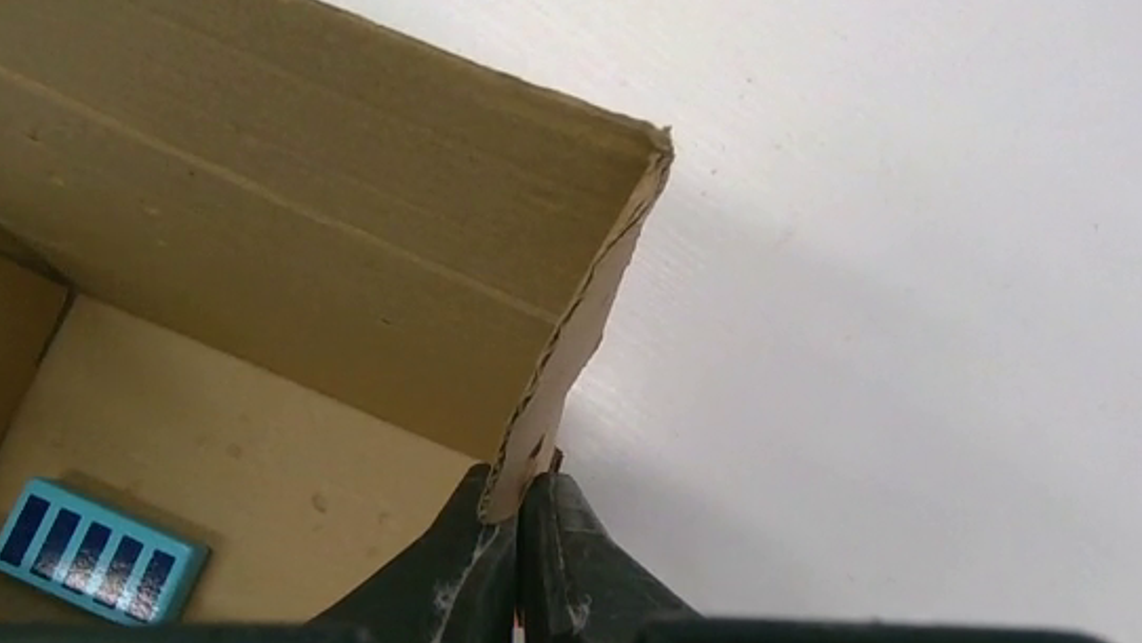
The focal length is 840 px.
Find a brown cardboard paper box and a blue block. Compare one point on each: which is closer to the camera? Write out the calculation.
Brown cardboard paper box: pixel (293, 266), depth ≈ 18.4 cm
Blue block: pixel (114, 566), depth ≈ 25.2 cm
Comparison: 18.4 < 25.2
Answer: brown cardboard paper box
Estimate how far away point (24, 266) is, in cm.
24.9
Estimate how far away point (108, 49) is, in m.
0.136
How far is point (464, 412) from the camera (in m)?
0.228
